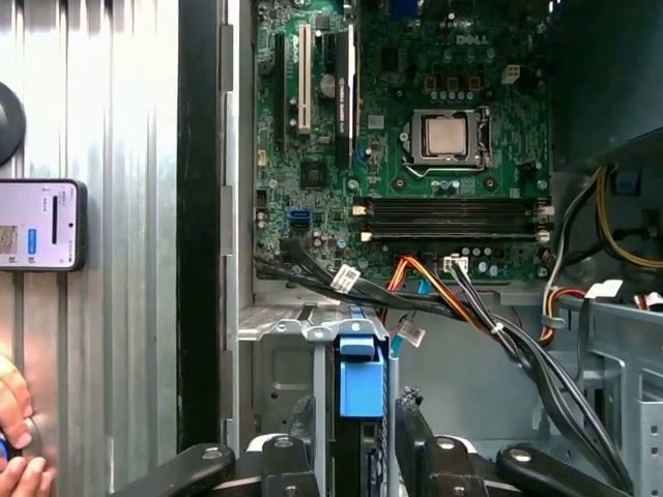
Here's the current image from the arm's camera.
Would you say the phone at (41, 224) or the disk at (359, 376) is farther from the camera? The phone
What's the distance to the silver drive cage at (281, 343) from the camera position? 35.5 centimeters
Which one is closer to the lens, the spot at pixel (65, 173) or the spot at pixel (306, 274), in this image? The spot at pixel (306, 274)
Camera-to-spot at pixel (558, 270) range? 32.8 centimeters
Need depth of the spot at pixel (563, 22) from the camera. 33.3 centimeters
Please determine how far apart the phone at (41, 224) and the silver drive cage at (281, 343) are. 22.9 centimeters
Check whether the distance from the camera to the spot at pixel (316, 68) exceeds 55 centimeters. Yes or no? No
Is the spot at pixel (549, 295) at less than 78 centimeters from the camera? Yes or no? Yes
